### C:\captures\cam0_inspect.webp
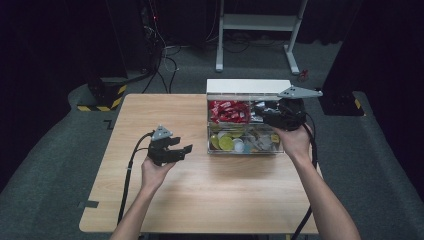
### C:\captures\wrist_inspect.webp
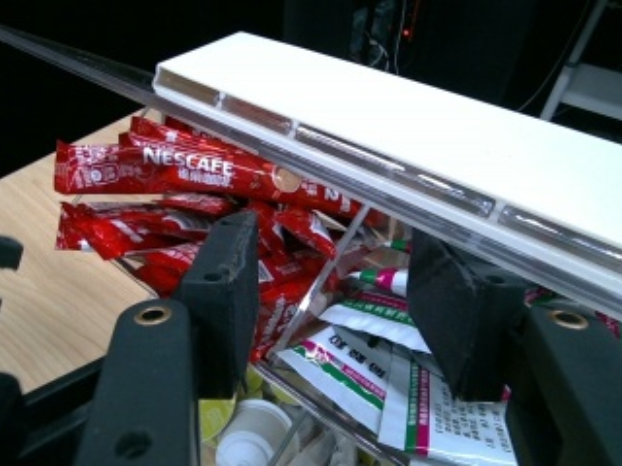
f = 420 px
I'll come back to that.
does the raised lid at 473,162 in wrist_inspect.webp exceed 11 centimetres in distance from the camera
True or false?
True.
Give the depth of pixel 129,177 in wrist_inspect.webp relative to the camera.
18.6 centimetres.
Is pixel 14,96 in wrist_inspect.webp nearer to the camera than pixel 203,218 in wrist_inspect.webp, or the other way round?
Pixel 203,218 in wrist_inspect.webp.
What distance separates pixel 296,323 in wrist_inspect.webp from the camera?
15.9 centimetres.
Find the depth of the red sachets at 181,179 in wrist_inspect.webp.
18.7 centimetres.
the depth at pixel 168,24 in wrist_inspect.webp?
110.6 centimetres.
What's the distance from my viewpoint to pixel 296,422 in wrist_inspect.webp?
23.3 centimetres.
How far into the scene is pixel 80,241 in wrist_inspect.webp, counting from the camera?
17.8 centimetres.
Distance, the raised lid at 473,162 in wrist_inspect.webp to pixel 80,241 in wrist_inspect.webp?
16.4 centimetres.
